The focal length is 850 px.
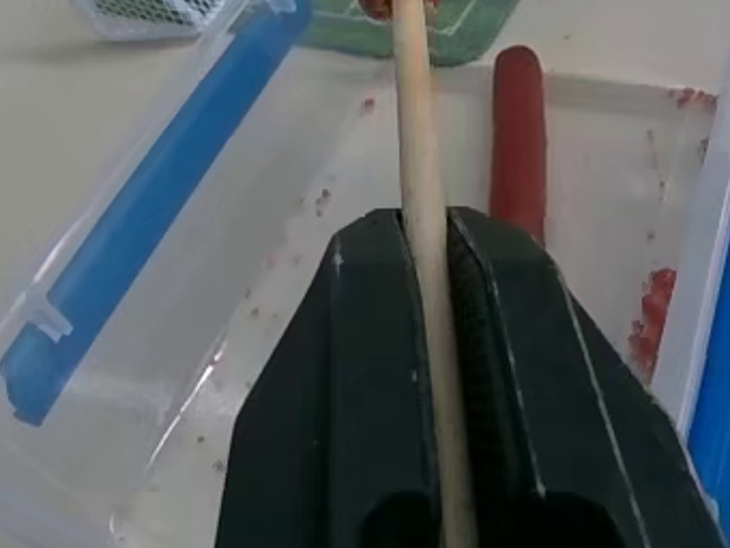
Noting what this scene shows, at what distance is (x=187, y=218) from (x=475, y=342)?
195 millimetres

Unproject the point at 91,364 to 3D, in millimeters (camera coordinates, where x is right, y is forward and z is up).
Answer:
(-73, 229, -24)

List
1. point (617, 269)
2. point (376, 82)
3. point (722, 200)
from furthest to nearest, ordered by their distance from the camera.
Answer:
point (376, 82)
point (617, 269)
point (722, 200)

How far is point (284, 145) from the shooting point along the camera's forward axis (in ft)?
0.92

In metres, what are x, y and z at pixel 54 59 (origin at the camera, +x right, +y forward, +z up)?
(-0.147, 0.390, 0.102)

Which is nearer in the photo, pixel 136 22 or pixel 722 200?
pixel 722 200

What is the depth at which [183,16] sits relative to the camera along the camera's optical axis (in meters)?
0.34

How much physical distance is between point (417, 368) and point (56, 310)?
17.6 centimetres

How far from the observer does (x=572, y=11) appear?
288 mm

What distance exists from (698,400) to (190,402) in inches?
5.58

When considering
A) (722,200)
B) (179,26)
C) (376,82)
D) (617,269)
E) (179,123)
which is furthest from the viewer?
(179,26)

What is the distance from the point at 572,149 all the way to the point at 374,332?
0.19 m

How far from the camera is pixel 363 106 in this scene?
28.8 cm

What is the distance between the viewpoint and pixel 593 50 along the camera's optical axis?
273mm

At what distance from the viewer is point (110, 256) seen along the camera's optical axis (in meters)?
0.23

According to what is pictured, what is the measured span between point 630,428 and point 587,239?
0.563ft

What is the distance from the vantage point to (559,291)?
0.245 ft

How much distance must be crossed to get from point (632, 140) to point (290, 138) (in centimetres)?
11.0

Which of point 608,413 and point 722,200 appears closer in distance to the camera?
point 608,413

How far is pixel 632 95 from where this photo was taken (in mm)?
256

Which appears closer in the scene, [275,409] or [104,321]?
[275,409]

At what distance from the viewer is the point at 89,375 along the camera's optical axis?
229 mm

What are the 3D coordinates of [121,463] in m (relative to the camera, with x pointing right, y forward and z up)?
(-0.065, 0.231, -0.050)
